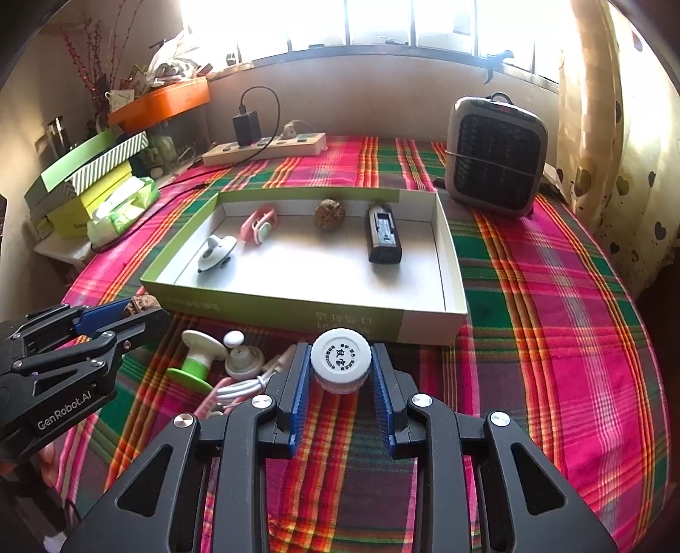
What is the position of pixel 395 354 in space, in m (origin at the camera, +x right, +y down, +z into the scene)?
(0.037, 0.044, 0.161)

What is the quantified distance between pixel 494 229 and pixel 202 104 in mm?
672

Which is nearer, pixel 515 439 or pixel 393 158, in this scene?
pixel 515 439

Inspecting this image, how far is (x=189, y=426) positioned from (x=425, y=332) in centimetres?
13.3

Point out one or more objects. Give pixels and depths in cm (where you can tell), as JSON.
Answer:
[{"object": "black charger", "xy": [247, 129], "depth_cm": 41.9}, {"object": "green-and-white spool", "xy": [197, 360], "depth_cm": 13.8}, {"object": "white knob", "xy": [242, 357], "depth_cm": 14.4}, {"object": "small white bottle", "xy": [341, 360], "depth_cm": 10.9}, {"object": "box", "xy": [272, 309], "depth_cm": 15.7}, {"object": "curtain", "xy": [629, 128]}]

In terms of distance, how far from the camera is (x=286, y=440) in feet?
0.217

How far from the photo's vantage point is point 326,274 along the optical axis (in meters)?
0.211

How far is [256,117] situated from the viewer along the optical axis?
1.399 ft

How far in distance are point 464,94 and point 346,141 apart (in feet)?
0.930

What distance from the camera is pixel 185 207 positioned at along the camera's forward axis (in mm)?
331

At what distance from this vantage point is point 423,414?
7.1cm

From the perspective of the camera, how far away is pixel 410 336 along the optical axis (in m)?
0.155

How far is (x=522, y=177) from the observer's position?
0.214 m

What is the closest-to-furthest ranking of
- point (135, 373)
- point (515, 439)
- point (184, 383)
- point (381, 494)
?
1. point (515, 439)
2. point (381, 494)
3. point (184, 383)
4. point (135, 373)

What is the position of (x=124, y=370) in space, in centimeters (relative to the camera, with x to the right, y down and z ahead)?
(-17.6, 7.1, 15.3)

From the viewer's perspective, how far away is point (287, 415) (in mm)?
73

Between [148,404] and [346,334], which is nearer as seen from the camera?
[346,334]

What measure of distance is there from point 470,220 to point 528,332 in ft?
0.488
